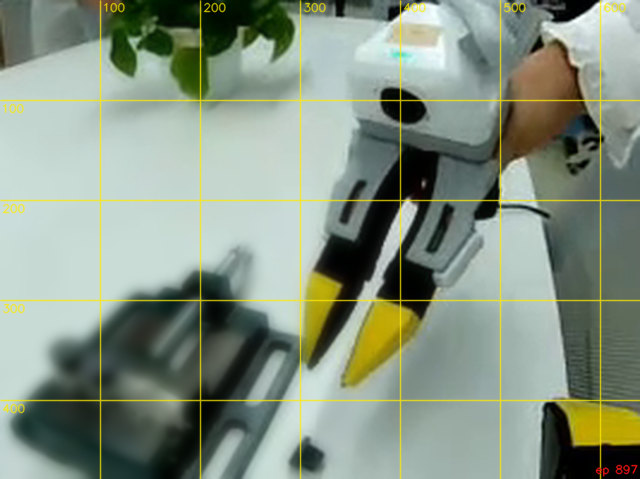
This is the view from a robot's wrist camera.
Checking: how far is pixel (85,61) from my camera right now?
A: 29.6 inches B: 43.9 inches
B: 43.9 inches

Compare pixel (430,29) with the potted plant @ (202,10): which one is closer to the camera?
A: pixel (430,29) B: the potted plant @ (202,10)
A: pixel (430,29)

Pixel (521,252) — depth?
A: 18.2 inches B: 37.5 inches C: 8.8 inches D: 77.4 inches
A: 18.2 inches

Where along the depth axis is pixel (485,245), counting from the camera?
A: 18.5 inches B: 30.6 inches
A: 18.5 inches

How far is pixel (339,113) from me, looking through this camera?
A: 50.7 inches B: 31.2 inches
B: 31.2 inches

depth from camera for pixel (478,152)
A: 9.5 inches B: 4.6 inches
A: 9.5 inches

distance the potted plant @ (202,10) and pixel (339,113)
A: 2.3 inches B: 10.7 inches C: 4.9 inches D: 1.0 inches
B: 10.7 inches

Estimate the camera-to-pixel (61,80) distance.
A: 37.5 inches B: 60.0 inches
A: 37.5 inches

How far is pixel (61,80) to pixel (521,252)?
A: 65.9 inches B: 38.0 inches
B: 38.0 inches

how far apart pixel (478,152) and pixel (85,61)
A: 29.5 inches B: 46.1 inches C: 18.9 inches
B: 46.1 inches

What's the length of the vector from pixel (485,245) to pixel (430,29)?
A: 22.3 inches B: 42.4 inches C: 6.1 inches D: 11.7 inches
D: 11.7 inches

